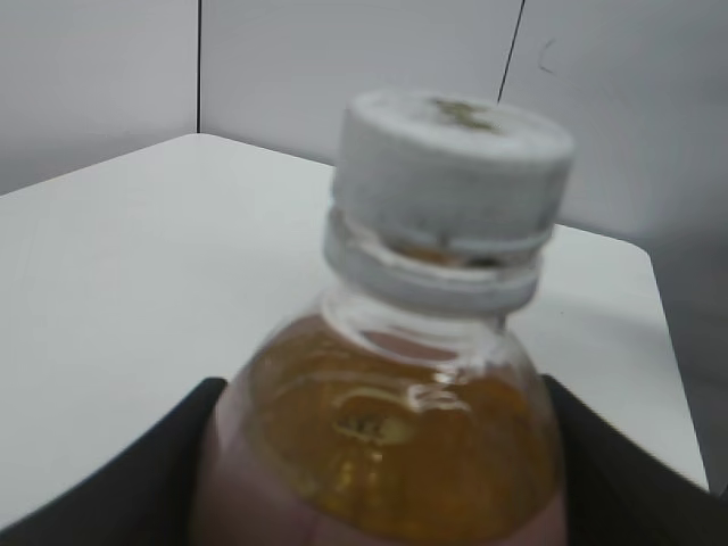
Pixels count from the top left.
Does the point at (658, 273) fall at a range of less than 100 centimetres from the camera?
Yes
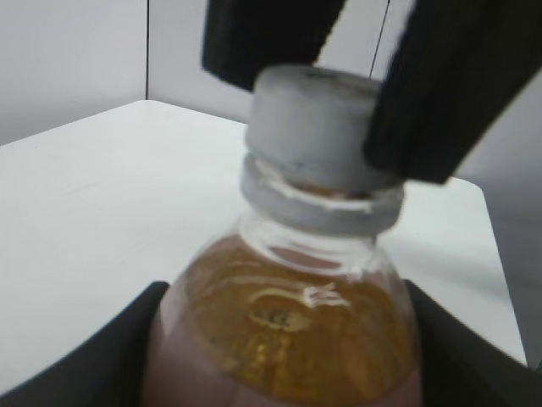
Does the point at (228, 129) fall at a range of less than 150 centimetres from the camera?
Yes
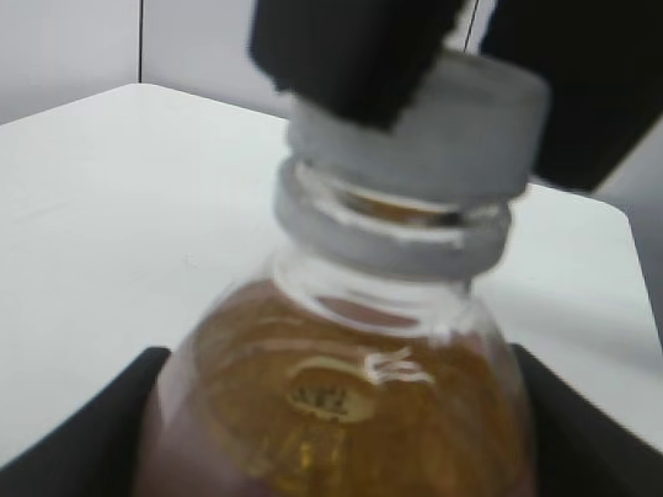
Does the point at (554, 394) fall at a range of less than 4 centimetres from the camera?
No
